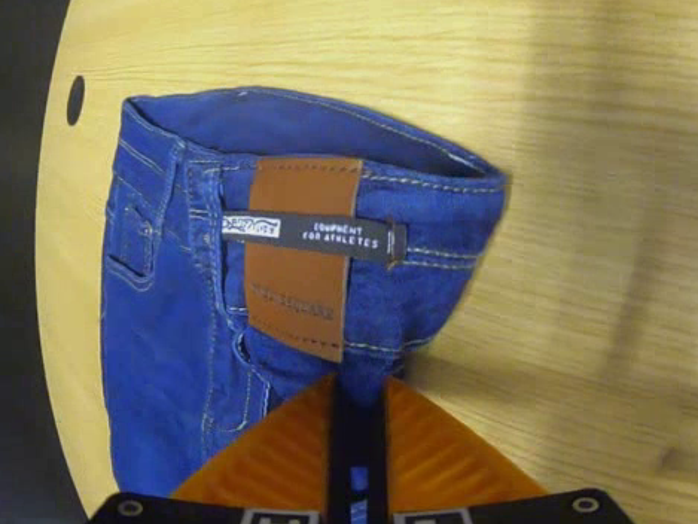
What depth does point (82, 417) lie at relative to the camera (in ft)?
1.415

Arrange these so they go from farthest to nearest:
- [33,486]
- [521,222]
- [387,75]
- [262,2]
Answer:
1. [33,486]
2. [262,2]
3. [387,75]
4. [521,222]

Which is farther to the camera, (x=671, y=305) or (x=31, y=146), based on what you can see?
(x=31, y=146)

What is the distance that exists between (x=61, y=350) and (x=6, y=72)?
0.353 metres

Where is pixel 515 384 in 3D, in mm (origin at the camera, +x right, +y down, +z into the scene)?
(48, 42, 129)

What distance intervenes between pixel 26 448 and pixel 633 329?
795mm

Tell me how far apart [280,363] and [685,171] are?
0.420ft

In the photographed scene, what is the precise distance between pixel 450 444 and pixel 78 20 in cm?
49.7

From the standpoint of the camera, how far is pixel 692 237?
0.305 feet

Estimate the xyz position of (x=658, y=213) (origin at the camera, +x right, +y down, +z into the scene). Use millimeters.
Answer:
(75, -10, 98)

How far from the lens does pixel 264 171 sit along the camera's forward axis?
12.3cm

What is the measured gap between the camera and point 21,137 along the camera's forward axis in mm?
441

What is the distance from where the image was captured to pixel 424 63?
134 mm

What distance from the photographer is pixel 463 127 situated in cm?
12.9

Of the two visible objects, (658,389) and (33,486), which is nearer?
(658,389)

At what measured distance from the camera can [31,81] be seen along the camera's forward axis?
1.386 ft

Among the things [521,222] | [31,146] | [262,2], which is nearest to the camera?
[521,222]

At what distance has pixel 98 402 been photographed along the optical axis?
0.379 m

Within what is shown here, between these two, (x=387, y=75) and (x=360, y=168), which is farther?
(x=387, y=75)

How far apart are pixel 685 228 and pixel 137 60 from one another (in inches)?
12.24

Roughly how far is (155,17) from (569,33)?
0.257 metres

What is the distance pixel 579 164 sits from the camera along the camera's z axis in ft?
0.358

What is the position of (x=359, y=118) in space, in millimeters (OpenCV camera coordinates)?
(4, -53, 150)
